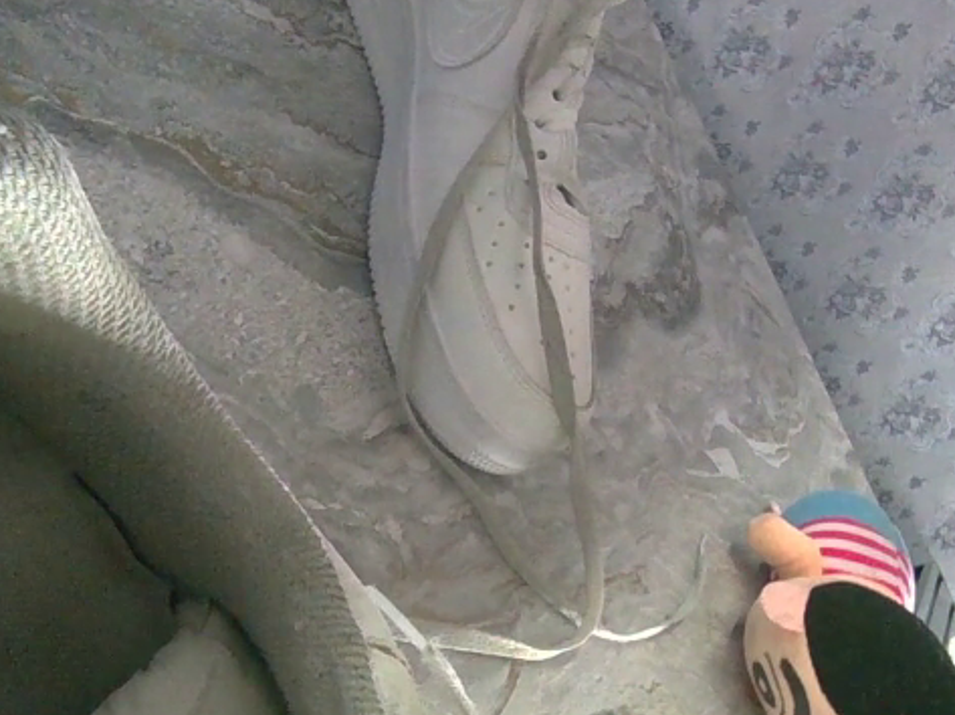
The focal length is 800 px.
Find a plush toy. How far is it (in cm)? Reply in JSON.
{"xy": [859, 685], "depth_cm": 34.8}
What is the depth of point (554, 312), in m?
0.27
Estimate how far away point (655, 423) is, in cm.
42.5
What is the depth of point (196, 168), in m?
0.26
